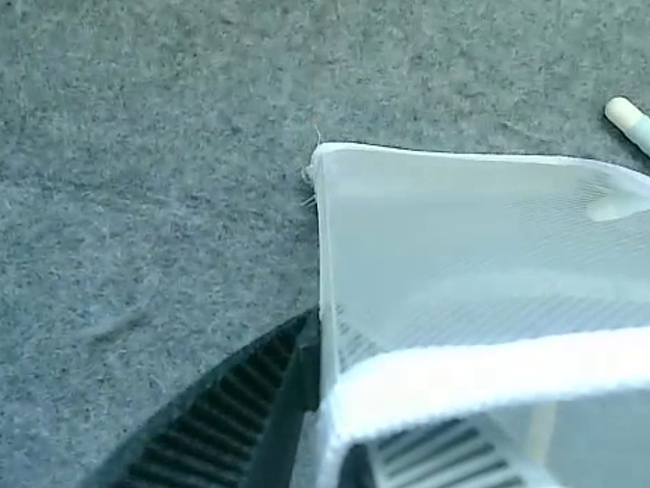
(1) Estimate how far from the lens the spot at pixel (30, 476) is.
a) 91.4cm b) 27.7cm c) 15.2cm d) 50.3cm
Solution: b) 27.7cm
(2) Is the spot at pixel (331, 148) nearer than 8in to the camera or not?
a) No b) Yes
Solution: a) No
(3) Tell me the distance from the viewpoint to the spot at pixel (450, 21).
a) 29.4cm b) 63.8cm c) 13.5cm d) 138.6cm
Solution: a) 29.4cm
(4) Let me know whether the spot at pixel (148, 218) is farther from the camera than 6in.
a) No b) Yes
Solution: b) Yes
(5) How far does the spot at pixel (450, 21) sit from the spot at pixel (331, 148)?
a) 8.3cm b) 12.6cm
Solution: a) 8.3cm
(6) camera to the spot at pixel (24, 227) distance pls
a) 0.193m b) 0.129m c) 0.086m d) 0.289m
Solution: d) 0.289m
